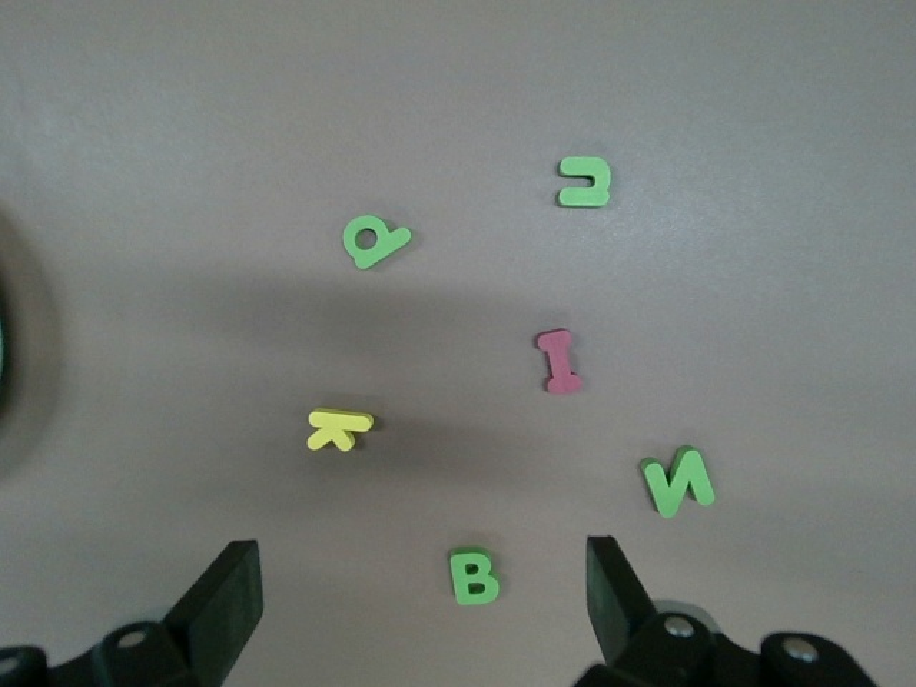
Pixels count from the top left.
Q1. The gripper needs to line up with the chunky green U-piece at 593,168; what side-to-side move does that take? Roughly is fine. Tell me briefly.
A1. Just about 8 centimeters to the right.

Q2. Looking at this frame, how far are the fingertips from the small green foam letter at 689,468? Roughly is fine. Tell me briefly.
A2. That's about 18 centimeters.

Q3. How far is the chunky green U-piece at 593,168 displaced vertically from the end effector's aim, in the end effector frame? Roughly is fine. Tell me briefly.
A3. Roughly 13 centimeters up.

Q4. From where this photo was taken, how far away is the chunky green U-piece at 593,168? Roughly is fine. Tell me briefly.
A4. Maybe 27 centimeters.

